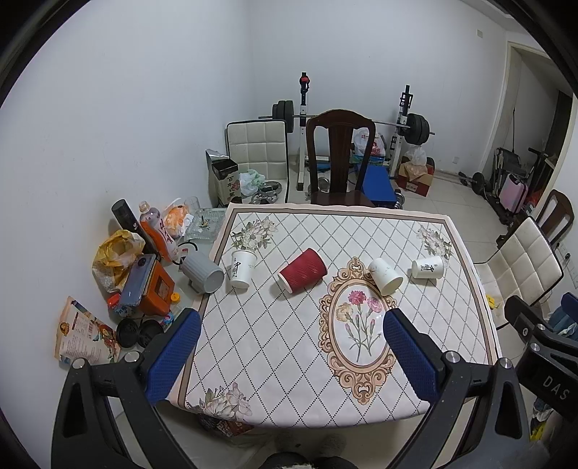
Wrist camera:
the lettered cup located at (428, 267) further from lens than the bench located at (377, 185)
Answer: Nope.
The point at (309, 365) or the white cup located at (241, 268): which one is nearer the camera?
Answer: The point at (309, 365).
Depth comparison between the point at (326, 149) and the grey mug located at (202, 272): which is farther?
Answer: The point at (326, 149).
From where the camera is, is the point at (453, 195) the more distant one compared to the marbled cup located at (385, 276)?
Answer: Yep.
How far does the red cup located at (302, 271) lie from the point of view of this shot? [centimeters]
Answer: 55.0cm.
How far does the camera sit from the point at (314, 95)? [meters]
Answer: 1.870m.
